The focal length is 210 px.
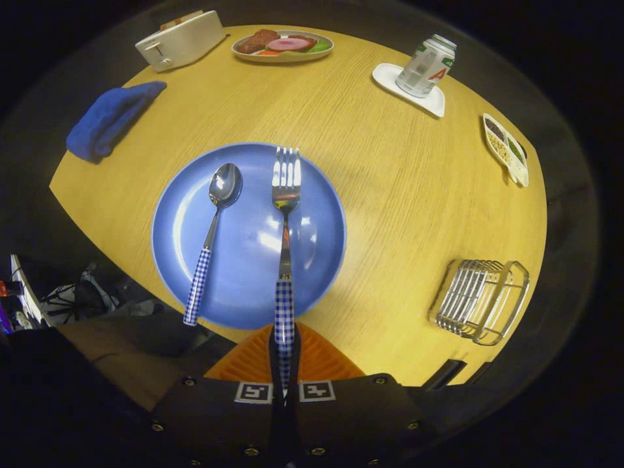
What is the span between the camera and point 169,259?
0.193 metres

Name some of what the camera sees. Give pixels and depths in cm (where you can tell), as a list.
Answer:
- wire cutlery holder [480, 299]
- fork [286, 214]
- plate [320, 259]: 21.1 cm
- spoon [212, 227]: 20.3 cm

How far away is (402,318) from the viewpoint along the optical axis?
0.231m

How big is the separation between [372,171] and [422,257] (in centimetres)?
13.4

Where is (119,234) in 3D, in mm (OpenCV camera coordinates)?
(-270, -2, 210)

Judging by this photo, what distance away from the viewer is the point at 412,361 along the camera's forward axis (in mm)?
228

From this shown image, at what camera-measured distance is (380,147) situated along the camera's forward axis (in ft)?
0.806

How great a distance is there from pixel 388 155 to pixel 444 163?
99mm

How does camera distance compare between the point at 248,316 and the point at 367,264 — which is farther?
the point at 367,264

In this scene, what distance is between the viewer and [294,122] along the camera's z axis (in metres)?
0.241

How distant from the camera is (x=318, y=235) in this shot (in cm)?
21.6

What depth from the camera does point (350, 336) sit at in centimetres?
22.3

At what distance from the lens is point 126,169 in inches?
8.61

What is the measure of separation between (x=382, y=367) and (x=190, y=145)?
1.419 ft

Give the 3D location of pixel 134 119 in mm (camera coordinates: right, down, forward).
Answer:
(-301, -243, 221)

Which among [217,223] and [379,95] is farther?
[379,95]

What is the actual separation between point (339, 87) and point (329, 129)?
11.2 cm

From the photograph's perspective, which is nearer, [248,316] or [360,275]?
[248,316]
